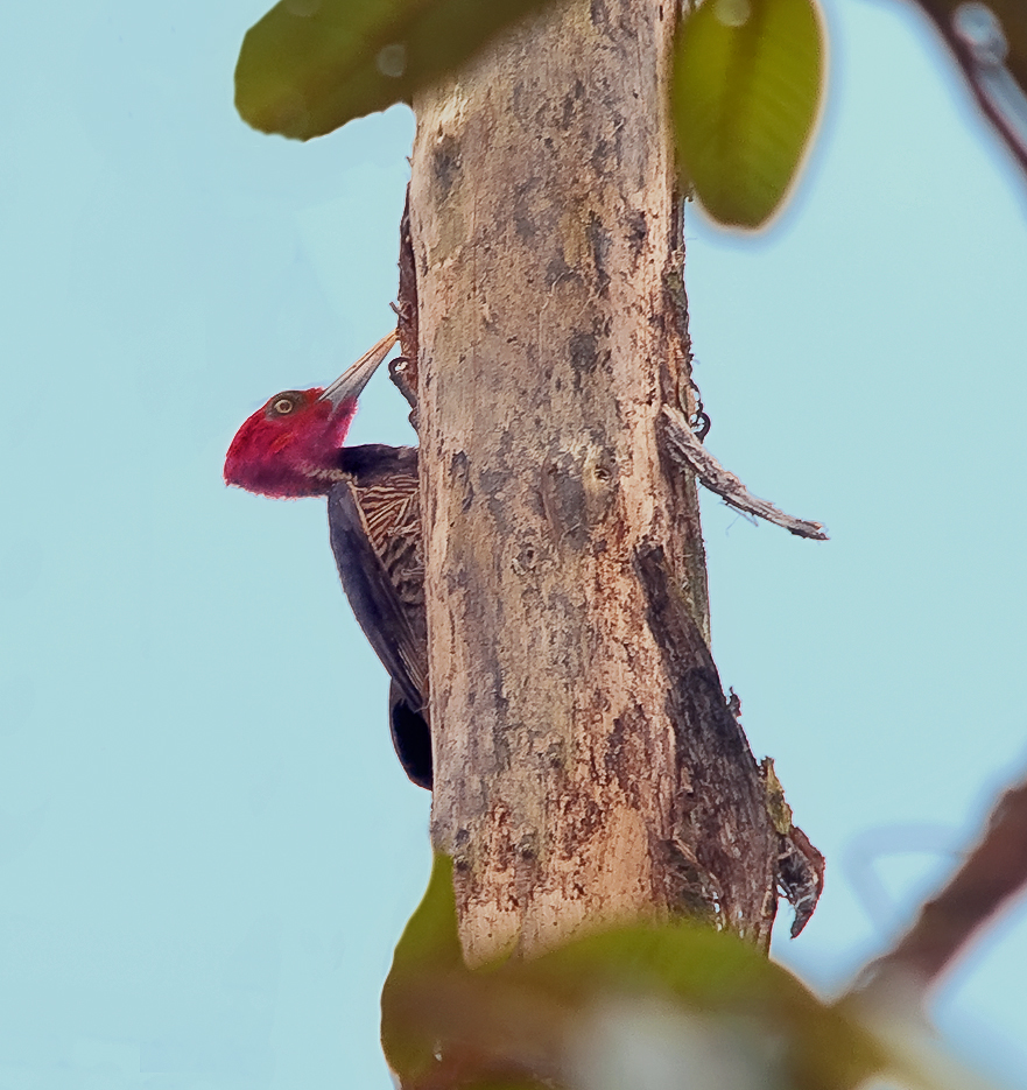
the thin twig at (x=726, y=478)_width: 1.2 centimeters
distance from camera to the thin twig at (x=726, y=478): 102.3 centimeters
object length the thin twig at (x=726, y=478): 10.0 centimeters
